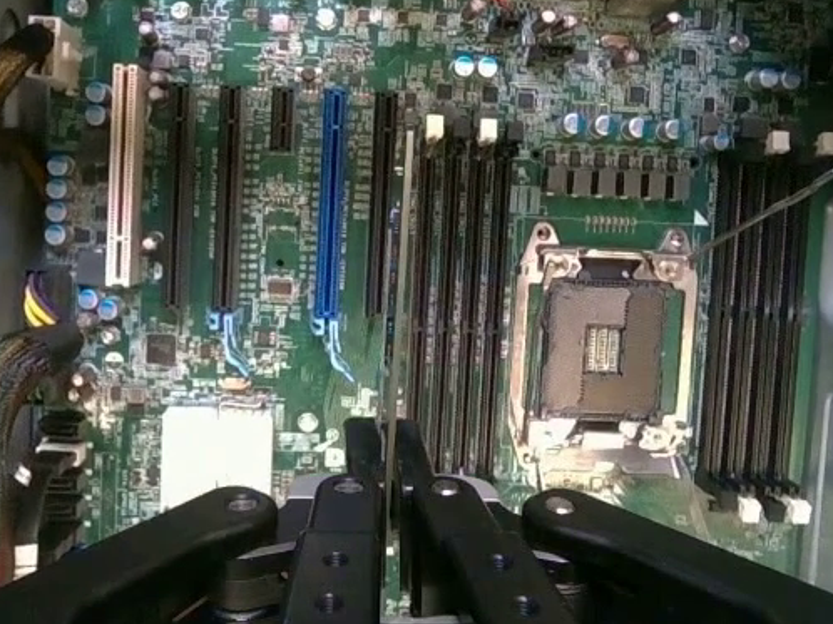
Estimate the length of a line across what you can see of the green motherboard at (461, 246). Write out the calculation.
Physical size ≈ 26.4 cm
Edge pixels: (70, 229), (710, 258)
Size in pixels = √((710 − 70)² + (258 − 229)²) = 641 px
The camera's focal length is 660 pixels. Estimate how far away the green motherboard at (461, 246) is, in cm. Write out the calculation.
Depth = focal length × physical size ÷ size in pixels = 660 × 26.4 ÷ 641 = 27.2 cm
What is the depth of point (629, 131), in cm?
26.2
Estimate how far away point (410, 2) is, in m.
0.267
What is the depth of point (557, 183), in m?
0.264
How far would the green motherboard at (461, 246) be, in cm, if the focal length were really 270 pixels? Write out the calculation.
Depth = focal length × physical size ÷ size in pixels = 270 × 26.4 ÷ 641 = 11.1 cm
